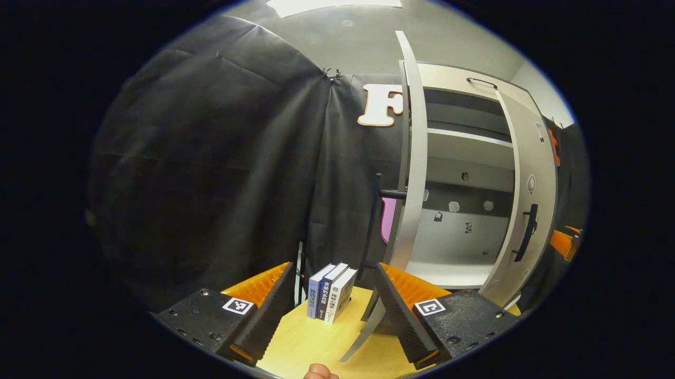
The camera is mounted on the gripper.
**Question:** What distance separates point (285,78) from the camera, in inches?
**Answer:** Its depth is about 19.4 in.

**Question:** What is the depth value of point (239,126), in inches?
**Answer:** Roughly 15.3 in from the viewpoint.

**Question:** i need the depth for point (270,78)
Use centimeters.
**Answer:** About 43.0 cm.

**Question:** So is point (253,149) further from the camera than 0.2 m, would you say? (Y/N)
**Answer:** Y

